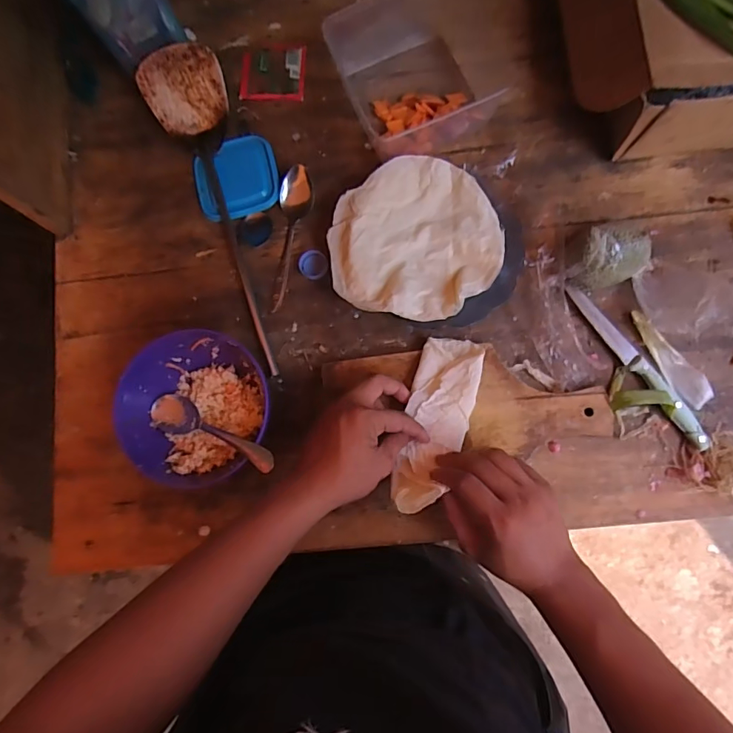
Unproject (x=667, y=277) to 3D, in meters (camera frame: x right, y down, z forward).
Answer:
(0.322, -0.095, 0.505)

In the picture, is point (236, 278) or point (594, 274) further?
point (236, 278)

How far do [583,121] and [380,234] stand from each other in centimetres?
27.5

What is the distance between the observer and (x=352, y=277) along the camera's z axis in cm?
50.7

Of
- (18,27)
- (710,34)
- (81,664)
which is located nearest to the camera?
(81,664)

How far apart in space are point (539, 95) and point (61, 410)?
660mm

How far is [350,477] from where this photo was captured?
42.0 centimetres

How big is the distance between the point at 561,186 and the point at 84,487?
635 millimetres

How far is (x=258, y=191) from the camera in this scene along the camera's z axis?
21.84 inches

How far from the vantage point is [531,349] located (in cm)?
51.6

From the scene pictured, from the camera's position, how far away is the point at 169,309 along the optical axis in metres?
0.55

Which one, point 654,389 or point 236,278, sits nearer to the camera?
point 654,389

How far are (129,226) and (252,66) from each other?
246 mm

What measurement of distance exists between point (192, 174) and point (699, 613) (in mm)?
1453

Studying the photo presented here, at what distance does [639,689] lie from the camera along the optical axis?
34.0cm

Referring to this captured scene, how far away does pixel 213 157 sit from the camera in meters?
0.56

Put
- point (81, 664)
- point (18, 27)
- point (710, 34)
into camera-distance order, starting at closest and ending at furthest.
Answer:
point (81, 664)
point (710, 34)
point (18, 27)

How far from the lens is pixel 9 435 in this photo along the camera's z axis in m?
1.39

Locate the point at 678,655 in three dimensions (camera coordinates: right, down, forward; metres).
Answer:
(0.783, 0.725, 1.187)

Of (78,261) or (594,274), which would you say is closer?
(594,274)

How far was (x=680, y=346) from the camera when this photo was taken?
20.04 inches

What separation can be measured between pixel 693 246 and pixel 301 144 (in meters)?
0.46

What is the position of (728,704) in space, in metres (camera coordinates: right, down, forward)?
(0.868, 0.810, 1.133)
